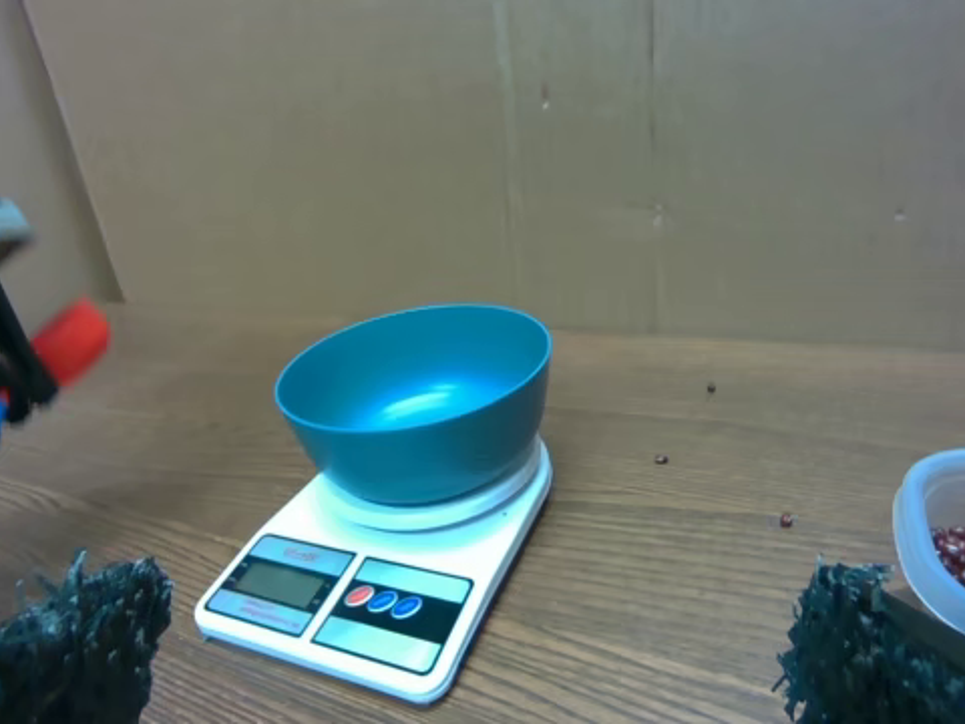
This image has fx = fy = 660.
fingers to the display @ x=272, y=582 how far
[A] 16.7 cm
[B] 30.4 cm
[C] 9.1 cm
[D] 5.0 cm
[B] 30.4 cm

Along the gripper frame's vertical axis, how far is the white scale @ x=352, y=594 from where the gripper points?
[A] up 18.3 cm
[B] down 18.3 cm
[B] down 18.3 cm

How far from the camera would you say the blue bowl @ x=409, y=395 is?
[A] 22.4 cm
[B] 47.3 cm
[B] 47.3 cm

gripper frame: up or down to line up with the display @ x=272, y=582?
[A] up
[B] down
[B] down

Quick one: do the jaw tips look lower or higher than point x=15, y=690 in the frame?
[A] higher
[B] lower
[A] higher

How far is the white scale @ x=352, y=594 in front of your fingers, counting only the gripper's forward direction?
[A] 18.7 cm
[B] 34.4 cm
[A] 18.7 cm

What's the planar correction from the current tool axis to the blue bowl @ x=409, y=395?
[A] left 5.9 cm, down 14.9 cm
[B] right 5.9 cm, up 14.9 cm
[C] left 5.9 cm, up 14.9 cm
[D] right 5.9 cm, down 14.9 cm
[A] left 5.9 cm, down 14.9 cm

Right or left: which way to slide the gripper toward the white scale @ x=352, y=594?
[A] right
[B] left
[B] left

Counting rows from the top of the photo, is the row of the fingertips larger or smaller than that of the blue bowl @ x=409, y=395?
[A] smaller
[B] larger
[B] larger

